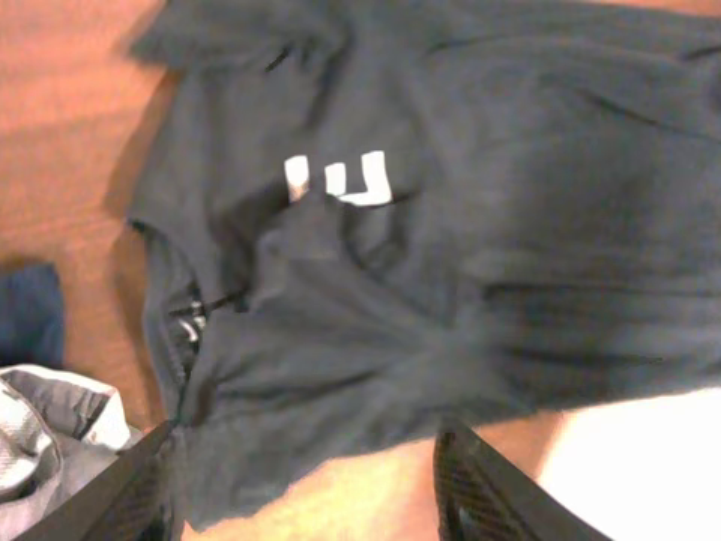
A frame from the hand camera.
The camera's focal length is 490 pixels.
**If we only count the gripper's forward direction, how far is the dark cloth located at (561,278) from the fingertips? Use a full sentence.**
Only counting the approach direction, the dark cloth located at (561,278) is forward of the fingertip plane by 303 mm.

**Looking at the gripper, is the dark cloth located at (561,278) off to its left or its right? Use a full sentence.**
In this image, the dark cloth located at (561,278) sits on the gripper's right.

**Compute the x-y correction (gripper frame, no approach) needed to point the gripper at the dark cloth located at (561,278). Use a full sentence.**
To center the dark cloth located at (561,278) on the tool axis, the gripper moves 212 mm right and 118 mm down.

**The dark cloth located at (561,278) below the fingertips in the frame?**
No.

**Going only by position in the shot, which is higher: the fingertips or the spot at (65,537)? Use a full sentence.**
In the shot, the fingertips appear higher than the spot at (65,537).

